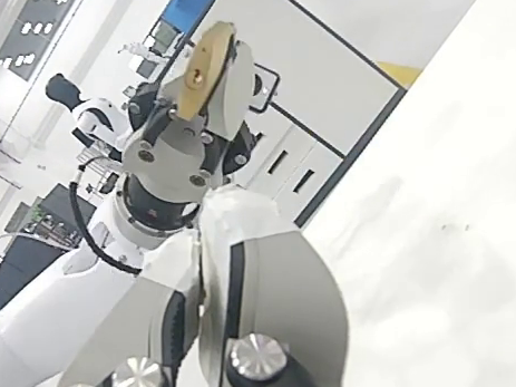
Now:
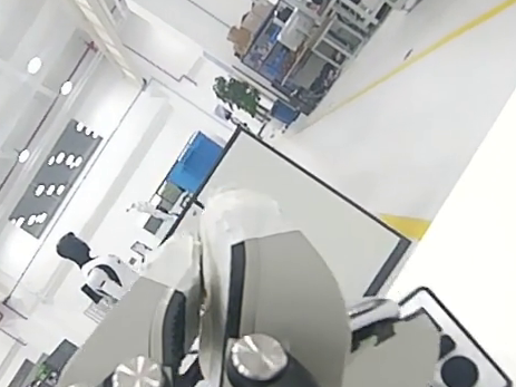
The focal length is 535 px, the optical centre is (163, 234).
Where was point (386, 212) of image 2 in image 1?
[386, 60]
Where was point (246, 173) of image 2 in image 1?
[245, 10]
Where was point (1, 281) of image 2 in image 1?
out of view
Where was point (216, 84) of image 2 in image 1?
out of view
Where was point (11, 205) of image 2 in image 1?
out of view
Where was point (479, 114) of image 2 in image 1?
out of view
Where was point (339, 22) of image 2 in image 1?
out of view
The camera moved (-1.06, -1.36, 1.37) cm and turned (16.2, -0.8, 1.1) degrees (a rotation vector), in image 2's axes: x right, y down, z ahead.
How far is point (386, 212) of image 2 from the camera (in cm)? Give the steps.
Same point in image 1: (386, 60)
Lens distortion: small
Corrected for the turn = (386, 60) rotated by (-16.2, 0.8, -1.1) degrees = (382, 212)
Disparity in x = 382 - 386 = -4 px, too small to triangulate
Depth by eye: about 300.4 cm
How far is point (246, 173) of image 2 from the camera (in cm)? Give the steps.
Same point in image 1: (245, 10)
Lens distortion: small
Corrected for the turn = (245, 10) rotated by (-16.2, 0.8, -1.1) degrees = (244, 171)
Disparity in x = 244 - 246 = -2 px, too small to triangulate
Depth by eye: about 264.8 cm
